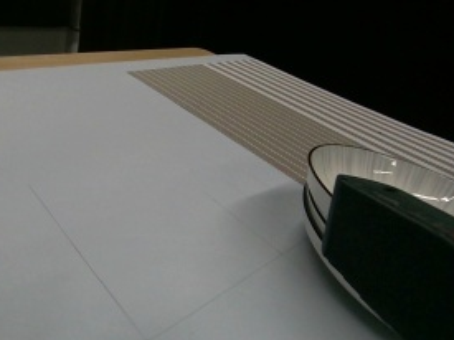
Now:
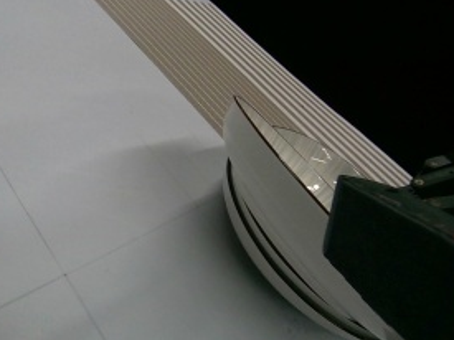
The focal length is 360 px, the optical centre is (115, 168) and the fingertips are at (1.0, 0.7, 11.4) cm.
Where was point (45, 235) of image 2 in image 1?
[121, 301]
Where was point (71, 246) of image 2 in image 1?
[150, 310]
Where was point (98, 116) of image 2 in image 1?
[160, 181]
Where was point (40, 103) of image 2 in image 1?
[102, 177]
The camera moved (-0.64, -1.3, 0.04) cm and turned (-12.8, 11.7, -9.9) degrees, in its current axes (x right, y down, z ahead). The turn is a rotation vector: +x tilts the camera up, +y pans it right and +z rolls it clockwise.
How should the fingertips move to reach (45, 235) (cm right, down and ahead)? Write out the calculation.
Same point in image 1: (121, 301)
Lens distortion: small
With the camera's turn undone = (121, 301) rotated by (12.8, -11.7, 9.9) degrees = (33, 210)
Shift in y = 210 − 235 = -25 px
Pixels from centre = 210 − 168 = 42 px
Depth = (focal length × move down − pixels from centre × move ahead) / shift = (360 × (-1.3) − 42 × 0.04) / (-25) = (-468 − 1.68) / (-25) = -469.68 / (-25) = 18.8 cm
Right of the camera = (x − centre x) × depth / focal length = (45 − 115) × 18.8 / 360 = -3.7 cm
Down from the camera = (y − centre y) × depth / focal length = (235 − 168) × 18.8 / 360 = 3.5 cm
Offset = (right, down, depth) − fingertips = (-3.7, 3.5, 18.8) − (1.0, 0.7, 11.4) = (-4.7, 2.8, 7.4) cm
If I closed now, would that point be between the fingertips? no
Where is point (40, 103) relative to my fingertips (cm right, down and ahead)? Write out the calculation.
Same point in image 1: (102, 177)
Lens distortion: small, but the parallax is too slight for a reliable depth
Depth ≈ 26.6 cm
Right of the camera = (x − centre x) × depth / focal length = (40 − 115) × 26.6 / 360 = -5.5 cm
Down from the camera = (y − centre y) × depth / focal length = (103 − 168) × 26.6 / 360 = -4.8 cm
Offset = (right, down, depth) − fingertips = (-5.5, -4.8, 26.6) − (1.0, 0.7, 11.4) = (-6.5, -5.5, 15.2) cm
If I closed now, would that point be between the fingertips? no
